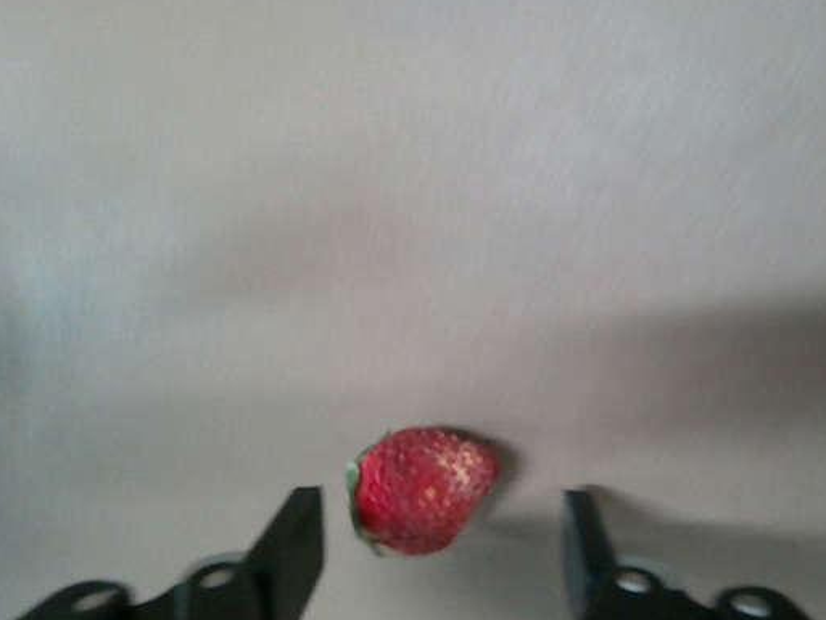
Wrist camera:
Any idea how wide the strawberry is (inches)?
It's about 1.4 in across.
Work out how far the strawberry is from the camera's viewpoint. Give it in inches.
About 6.1 in from the camera.
